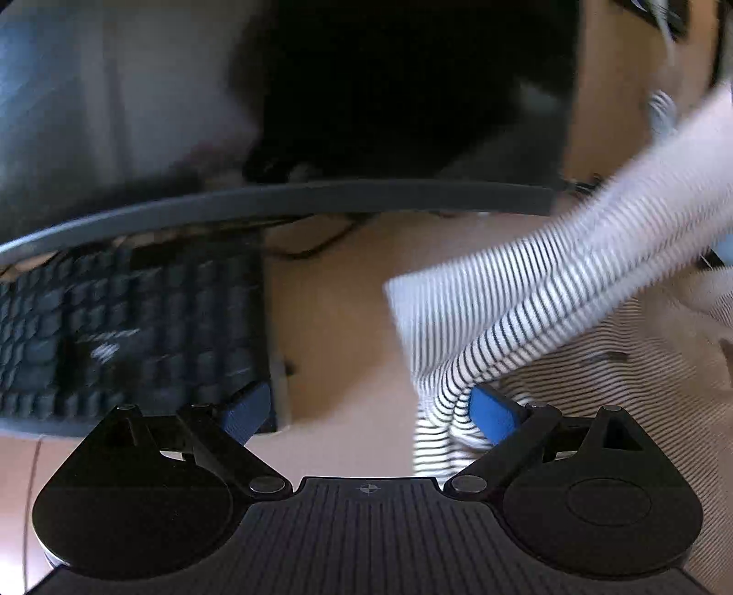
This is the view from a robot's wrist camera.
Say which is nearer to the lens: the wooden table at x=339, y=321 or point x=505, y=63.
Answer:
point x=505, y=63
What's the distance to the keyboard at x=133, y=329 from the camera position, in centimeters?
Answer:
~13.6 cm
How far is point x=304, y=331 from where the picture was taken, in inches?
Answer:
~7.7 in
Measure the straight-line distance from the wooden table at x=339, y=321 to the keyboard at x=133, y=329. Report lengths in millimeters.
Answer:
~116 mm
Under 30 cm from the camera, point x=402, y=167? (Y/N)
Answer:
Y
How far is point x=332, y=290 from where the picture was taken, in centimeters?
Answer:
~21.9 cm
